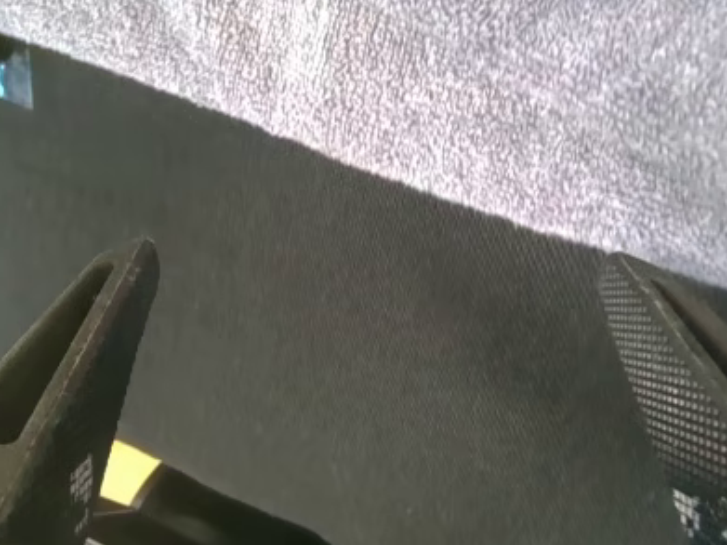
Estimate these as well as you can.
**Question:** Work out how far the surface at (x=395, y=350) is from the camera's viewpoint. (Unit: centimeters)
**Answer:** Approximately 21.4 centimeters.

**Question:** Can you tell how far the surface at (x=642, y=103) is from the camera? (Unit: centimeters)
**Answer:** That's 14.6 centimeters.

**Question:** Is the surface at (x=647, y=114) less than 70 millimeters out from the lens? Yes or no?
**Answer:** no

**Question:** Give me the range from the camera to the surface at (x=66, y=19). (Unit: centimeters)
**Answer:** 19.1 centimeters, roughly.

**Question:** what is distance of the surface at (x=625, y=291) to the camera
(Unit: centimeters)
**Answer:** 12.1 centimeters or so.

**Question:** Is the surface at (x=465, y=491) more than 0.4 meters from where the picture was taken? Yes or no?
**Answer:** no

